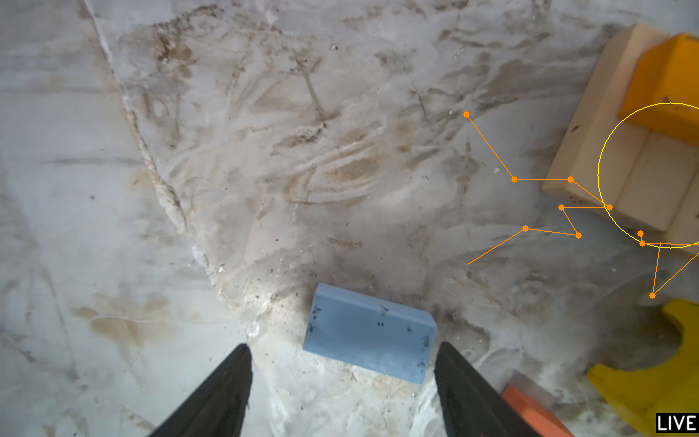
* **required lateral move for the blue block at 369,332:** right
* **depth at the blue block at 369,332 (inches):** 4.6
